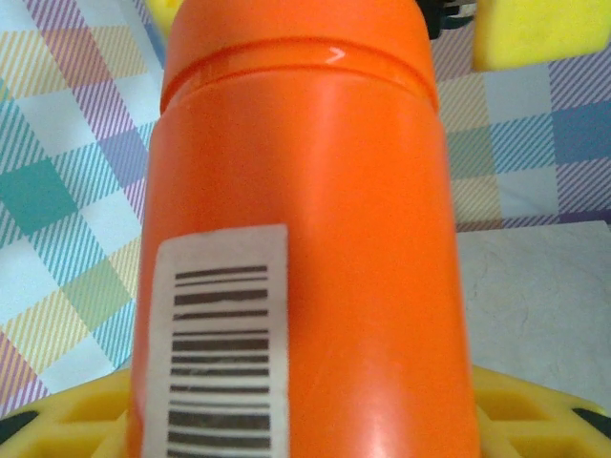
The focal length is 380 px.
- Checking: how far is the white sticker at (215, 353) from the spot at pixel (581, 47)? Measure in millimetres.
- 86 mm.
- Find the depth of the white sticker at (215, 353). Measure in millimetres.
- 47 mm.
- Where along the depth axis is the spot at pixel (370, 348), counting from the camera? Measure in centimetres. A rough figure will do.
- 5 cm.
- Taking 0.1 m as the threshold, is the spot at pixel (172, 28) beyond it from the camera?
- No.
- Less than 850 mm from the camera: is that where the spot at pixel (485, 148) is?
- Yes.
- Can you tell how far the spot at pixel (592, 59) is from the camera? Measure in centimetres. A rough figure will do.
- 53 cm.
